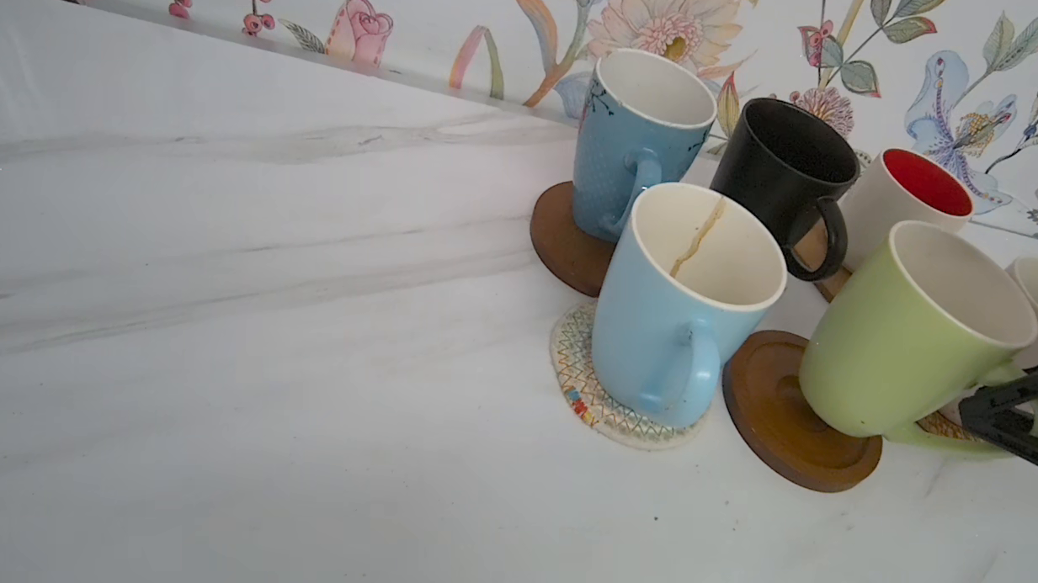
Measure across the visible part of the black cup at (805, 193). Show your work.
True span ≈ 10.0 cm
Edges: (738, 120), (847, 238)
Apparent span = √((847 - 738)² + (238 - 120)²) = 161 px
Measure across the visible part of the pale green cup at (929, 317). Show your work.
True span ≈ 11.2 cm
Edges: (890, 438), (956, 236)
Apparent span = √((956 - 890)² + (438 - 236)²) = 213 px
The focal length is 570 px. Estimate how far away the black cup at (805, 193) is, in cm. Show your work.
Depth = focal length × true span / apparent span = 570 × 10.0 / 161 = 35.4 cm
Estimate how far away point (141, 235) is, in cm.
31.3
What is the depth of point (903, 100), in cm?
58.6
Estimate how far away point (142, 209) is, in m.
0.32
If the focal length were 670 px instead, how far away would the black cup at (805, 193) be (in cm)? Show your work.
Depth = focal length × true span / apparent span = 670 × 10.0 / 161 = 41.6 cm
